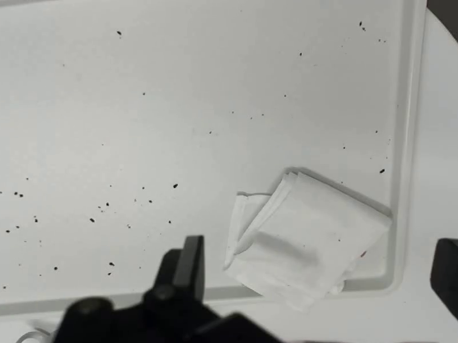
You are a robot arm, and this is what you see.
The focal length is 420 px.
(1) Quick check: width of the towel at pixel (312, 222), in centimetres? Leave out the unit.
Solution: 19.2
